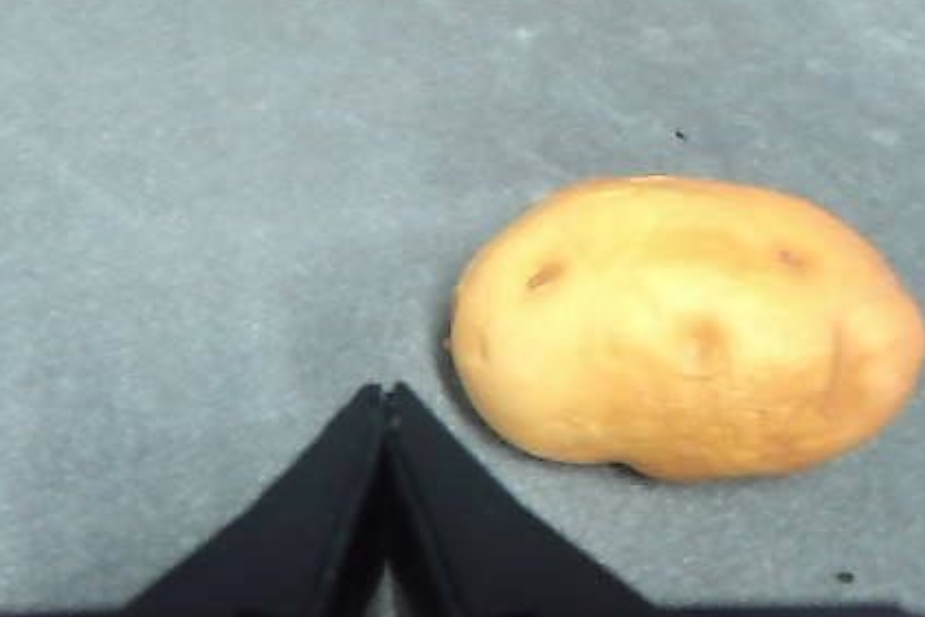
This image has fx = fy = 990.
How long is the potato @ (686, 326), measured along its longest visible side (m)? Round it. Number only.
0.09
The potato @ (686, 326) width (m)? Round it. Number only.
0.06
